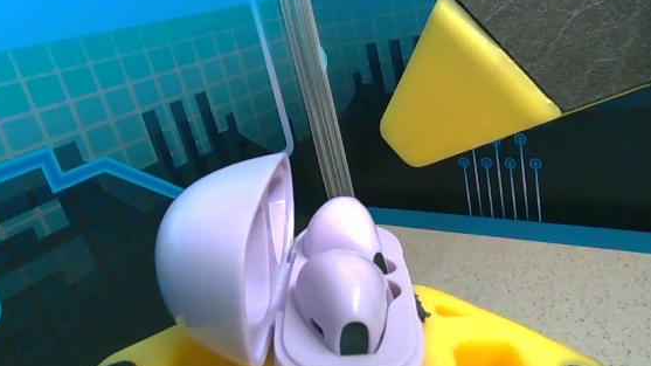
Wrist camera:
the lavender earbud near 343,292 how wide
1.3 centimetres.
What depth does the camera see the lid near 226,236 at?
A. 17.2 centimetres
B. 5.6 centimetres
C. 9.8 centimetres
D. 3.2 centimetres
B
